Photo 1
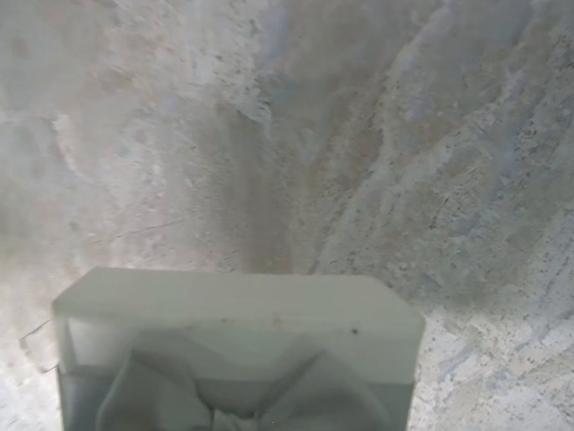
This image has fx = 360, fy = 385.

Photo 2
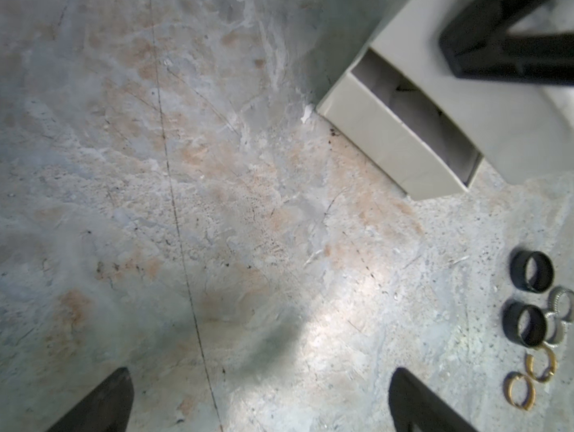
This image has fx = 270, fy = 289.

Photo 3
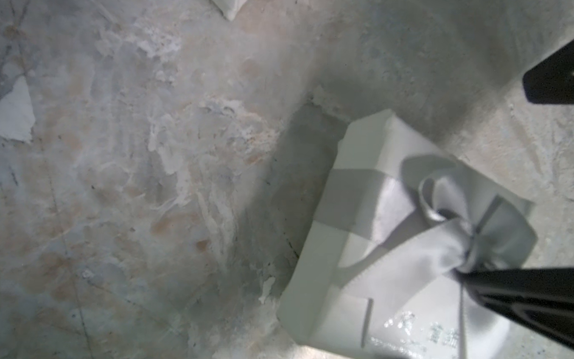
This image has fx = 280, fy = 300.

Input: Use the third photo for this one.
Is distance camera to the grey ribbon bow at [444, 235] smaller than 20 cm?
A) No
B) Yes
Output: B
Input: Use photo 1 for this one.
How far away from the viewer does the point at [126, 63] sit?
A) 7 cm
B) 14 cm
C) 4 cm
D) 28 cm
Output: B
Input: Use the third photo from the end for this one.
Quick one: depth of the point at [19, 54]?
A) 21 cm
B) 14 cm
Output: B
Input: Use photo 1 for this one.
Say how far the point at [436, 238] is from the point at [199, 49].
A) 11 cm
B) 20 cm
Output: A
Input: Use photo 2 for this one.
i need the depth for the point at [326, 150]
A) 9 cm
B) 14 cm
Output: B
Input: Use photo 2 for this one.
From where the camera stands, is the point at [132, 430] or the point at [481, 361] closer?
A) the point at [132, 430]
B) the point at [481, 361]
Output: A
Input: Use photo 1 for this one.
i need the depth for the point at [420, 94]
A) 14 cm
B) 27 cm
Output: A
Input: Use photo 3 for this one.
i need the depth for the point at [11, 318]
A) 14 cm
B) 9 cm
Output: B
